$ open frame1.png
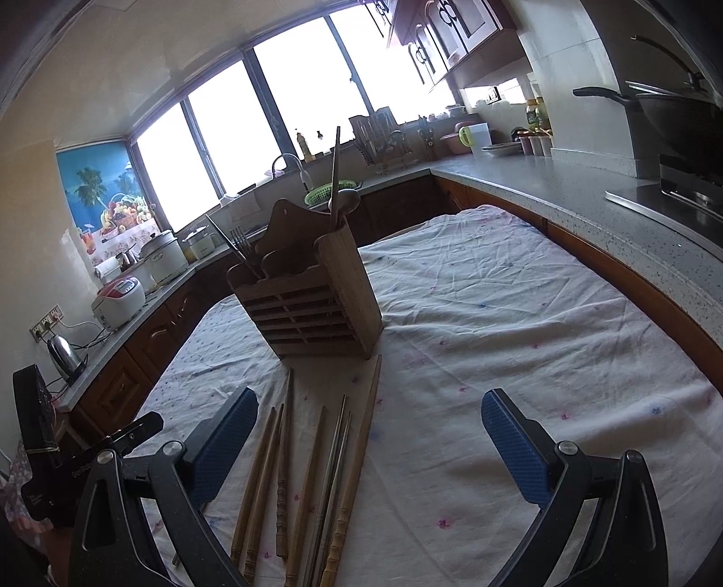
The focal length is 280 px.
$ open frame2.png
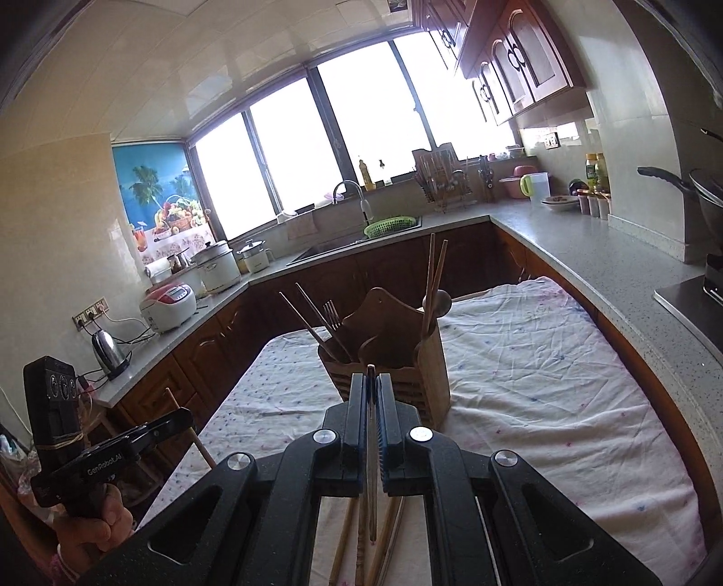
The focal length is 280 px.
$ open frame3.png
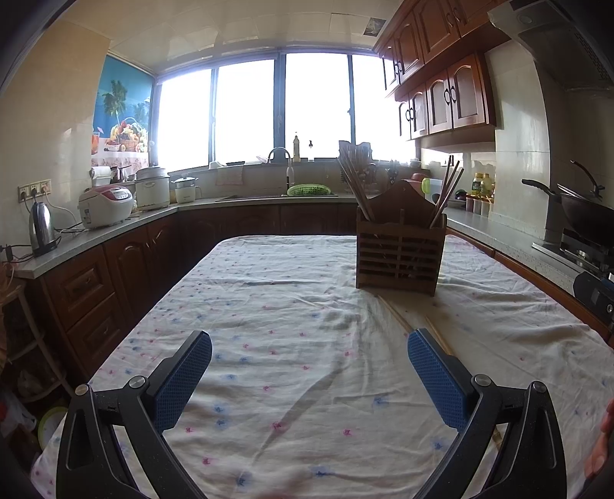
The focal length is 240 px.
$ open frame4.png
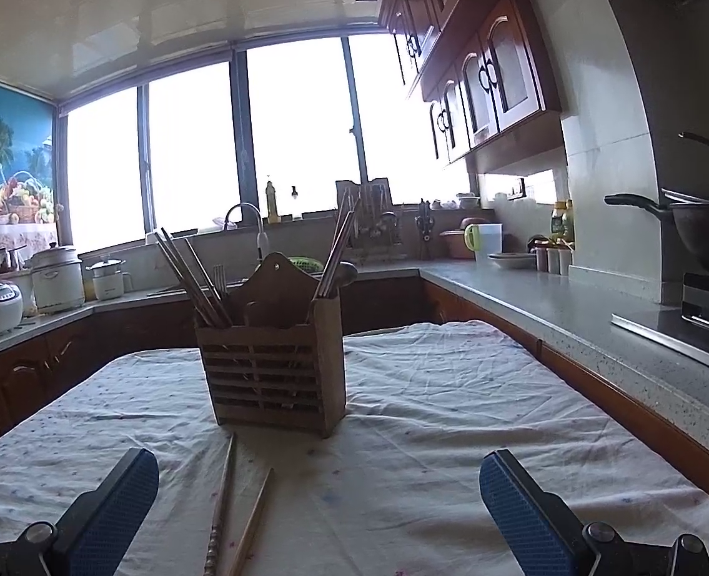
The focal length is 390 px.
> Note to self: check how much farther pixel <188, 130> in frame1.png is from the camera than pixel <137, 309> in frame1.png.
My estimate is 0.60 metres.
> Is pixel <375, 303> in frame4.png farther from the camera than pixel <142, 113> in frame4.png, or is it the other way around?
That would be pixel <142, 113> in frame4.png.
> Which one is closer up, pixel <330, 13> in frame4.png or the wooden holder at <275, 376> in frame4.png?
The wooden holder at <275, 376> in frame4.png is the nearer one.
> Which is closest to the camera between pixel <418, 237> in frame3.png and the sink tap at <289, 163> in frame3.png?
Pixel <418, 237> in frame3.png is nearer the lens.
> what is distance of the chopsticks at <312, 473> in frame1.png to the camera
It's 0.20 metres away.
